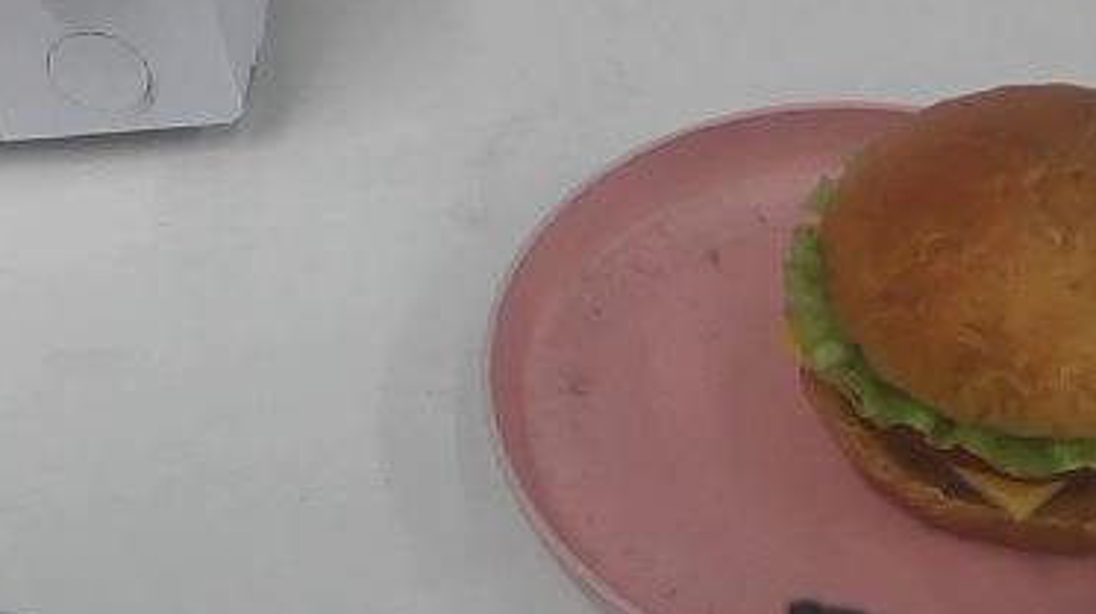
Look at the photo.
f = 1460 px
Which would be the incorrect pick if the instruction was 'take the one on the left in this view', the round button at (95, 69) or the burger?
The burger.
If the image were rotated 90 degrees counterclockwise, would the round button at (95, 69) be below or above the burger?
Below.
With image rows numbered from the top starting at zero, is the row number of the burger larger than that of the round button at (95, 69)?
Yes.
